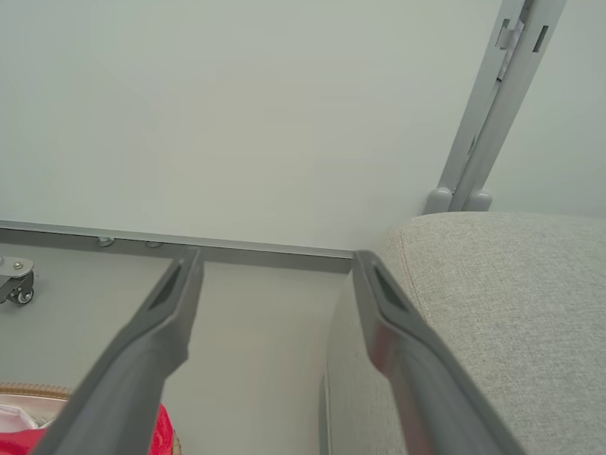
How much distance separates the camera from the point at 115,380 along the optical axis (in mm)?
64

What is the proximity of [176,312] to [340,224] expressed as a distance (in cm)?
65.1

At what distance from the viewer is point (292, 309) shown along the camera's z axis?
2.340ft

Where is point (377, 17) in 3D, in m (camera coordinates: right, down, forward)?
(0.102, -0.289, 0.525)

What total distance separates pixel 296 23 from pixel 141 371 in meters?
0.553

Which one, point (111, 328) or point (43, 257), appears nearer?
point (111, 328)

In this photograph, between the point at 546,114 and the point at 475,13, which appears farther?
the point at 546,114

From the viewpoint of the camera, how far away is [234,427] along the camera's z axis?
523 millimetres

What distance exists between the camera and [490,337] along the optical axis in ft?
0.890

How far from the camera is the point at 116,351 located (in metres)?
0.070

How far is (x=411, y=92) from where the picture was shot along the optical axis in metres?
0.586

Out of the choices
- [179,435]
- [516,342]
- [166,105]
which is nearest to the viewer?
[516,342]

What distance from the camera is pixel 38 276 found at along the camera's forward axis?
69.8 cm

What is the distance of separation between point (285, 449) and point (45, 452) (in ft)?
1.746

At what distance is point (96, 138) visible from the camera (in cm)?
60.8

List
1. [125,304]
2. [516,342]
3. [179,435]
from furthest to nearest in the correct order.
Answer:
1. [125,304]
2. [179,435]
3. [516,342]

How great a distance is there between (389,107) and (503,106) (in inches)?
6.78

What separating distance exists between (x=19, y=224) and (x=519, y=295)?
2.786 ft

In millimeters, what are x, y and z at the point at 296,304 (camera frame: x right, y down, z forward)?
(-13, 150, 727)

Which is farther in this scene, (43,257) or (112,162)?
(43,257)

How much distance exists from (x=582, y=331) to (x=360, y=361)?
160mm

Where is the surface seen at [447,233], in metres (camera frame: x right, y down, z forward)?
(0.138, 0.006, 0.376)

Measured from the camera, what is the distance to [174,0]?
498 mm
